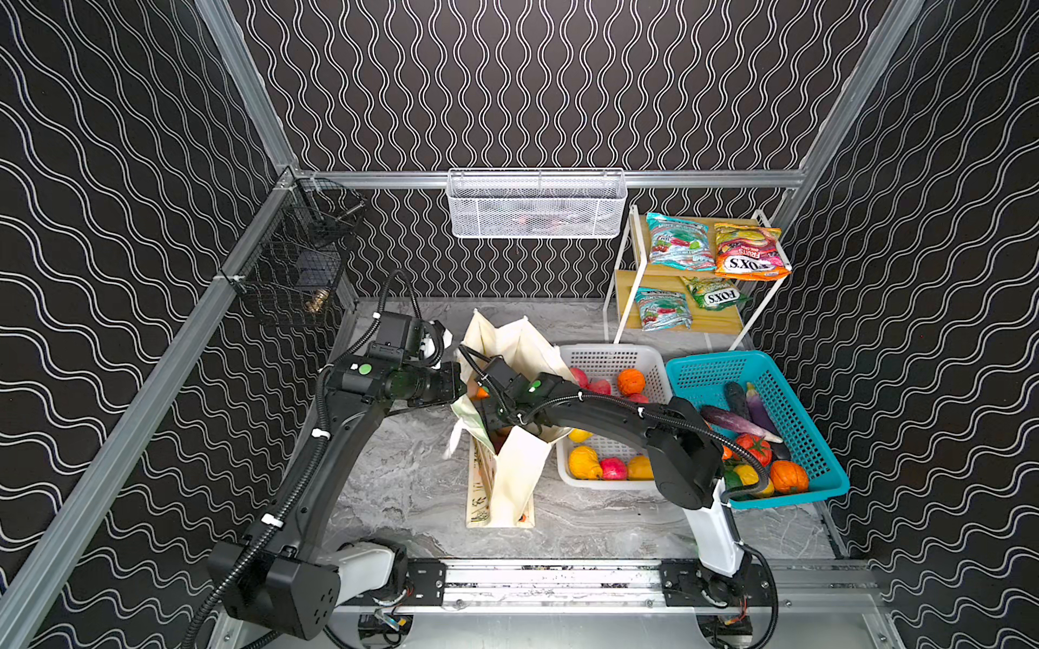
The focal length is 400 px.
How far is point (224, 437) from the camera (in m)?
0.747
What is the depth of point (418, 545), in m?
0.807
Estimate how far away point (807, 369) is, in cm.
94.8
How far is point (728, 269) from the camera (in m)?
0.799
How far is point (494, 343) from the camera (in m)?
0.837
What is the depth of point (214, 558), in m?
0.383
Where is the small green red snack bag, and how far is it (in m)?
(658, 309), 0.933 m
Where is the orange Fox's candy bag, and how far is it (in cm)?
(742, 252), 80.6 cm
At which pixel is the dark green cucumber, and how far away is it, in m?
(739, 401), 0.974 m
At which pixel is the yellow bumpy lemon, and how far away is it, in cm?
(583, 463), 84.7 cm
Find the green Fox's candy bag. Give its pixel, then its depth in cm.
(712, 293), 97.8 cm
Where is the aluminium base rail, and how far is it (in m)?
(471, 585), 0.771 m
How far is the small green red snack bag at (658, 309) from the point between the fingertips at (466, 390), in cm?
48.6
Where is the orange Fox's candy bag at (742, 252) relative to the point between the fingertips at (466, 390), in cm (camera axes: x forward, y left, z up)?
4.8, -54.5, 27.0
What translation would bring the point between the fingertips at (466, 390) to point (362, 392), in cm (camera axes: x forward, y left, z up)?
-26.5, 9.0, 2.8
